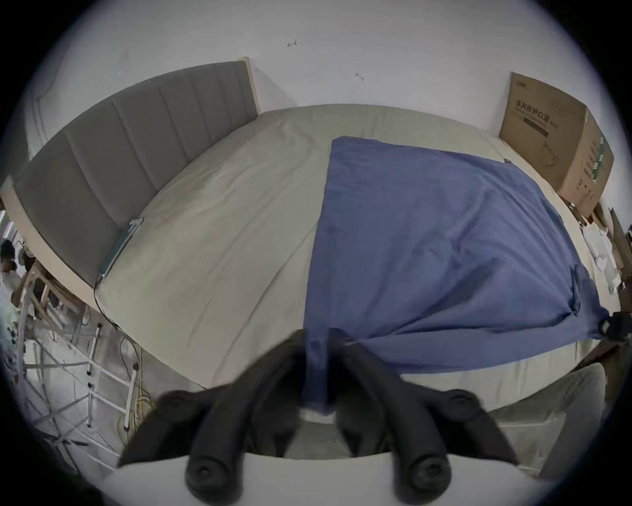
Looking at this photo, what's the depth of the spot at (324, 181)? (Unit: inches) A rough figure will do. 12 inches
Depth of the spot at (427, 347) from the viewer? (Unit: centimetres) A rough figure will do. 13 centimetres
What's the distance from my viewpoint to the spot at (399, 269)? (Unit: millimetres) 182 millimetres
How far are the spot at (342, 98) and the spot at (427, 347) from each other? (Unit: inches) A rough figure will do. 44 inches
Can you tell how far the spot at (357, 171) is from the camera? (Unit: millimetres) 306 millimetres
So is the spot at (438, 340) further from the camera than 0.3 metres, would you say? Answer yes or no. no
